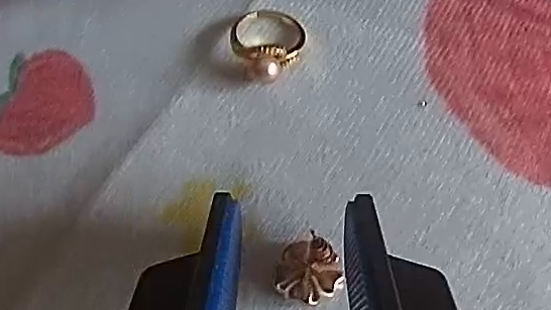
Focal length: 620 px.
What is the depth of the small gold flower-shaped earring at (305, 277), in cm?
13.9
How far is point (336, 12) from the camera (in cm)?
17.5
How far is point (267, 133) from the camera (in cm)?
15.4
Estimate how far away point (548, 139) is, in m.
0.146
